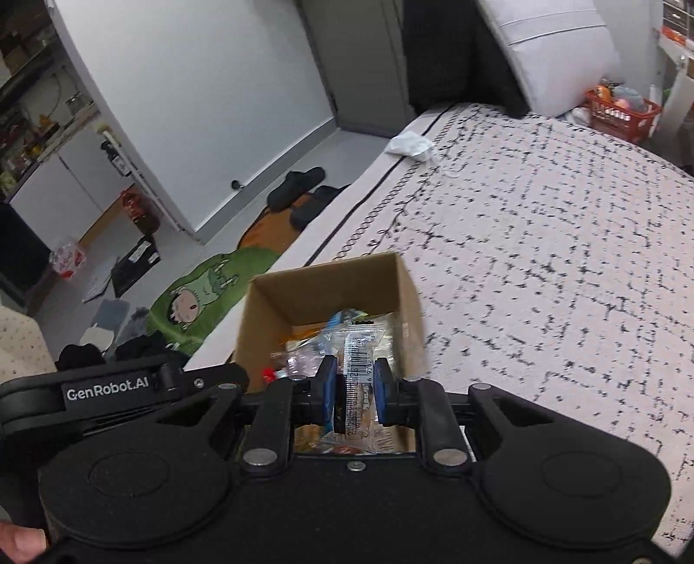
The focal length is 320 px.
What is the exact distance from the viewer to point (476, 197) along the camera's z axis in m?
0.414

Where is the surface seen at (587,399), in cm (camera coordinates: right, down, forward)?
(21.6, 10.7, 23.3)

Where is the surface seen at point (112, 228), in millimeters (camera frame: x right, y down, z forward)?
(-1612, -375, 1673)

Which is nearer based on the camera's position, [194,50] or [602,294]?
[602,294]

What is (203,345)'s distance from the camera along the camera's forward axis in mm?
395

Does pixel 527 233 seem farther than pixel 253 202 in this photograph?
No

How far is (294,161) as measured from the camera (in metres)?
1.463

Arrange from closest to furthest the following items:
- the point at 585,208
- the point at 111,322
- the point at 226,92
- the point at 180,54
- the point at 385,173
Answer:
the point at 585,208 < the point at 385,173 < the point at 180,54 < the point at 226,92 < the point at 111,322

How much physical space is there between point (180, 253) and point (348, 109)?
1060 mm

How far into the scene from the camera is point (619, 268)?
292 mm

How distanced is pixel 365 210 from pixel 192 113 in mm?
1007

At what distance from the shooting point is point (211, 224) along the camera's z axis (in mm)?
1270

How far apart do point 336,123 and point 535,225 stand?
1467 mm

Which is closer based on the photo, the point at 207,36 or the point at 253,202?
the point at 207,36

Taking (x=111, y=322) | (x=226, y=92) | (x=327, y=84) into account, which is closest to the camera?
(x=226, y=92)

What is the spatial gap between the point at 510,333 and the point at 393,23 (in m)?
1.193

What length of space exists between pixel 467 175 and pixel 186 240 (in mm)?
1309

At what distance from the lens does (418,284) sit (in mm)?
369

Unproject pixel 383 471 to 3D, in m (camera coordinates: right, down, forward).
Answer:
(0.005, 0.035, 0.054)

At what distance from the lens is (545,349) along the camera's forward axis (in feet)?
0.920

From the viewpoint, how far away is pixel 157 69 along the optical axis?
2.617 ft

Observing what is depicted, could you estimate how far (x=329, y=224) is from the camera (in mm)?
457

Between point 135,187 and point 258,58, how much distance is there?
926 millimetres
